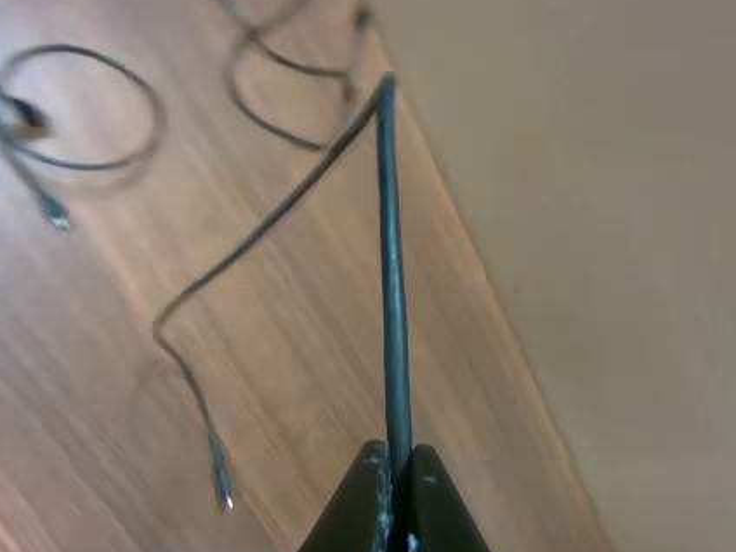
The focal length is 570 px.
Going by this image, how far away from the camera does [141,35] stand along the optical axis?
1.540ft

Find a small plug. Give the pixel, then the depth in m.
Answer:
(223, 492), 0.457 m

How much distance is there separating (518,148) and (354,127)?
17.3 centimetres

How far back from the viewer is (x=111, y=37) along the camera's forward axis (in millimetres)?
454

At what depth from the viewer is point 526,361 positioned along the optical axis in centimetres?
72.2

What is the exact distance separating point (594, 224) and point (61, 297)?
482mm

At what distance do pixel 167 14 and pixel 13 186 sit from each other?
0.197 meters

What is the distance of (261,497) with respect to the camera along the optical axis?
1.561 ft

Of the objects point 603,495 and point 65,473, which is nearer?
point 65,473

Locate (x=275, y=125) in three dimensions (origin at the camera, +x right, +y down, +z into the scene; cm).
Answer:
(-8.6, -14.1, 53.6)

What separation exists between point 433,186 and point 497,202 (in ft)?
0.254

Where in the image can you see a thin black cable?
(389, 257)

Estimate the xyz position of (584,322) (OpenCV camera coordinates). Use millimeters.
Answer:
(250, 53, 635)

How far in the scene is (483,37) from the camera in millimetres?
550

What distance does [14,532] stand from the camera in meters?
0.371

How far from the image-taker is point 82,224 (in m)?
0.422

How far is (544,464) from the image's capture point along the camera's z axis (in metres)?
0.716

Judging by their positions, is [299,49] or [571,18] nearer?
[571,18]

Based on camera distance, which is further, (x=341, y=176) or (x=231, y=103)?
(x=341, y=176)
